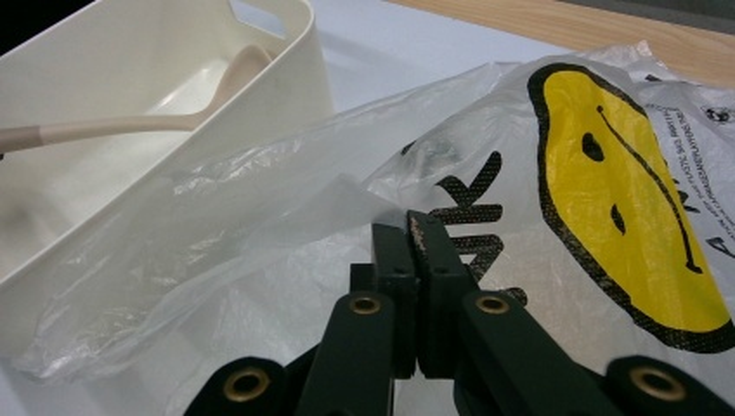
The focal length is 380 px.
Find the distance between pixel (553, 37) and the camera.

13.8 in

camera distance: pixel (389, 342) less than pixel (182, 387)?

yes

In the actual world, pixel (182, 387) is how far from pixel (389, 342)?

8.2 in

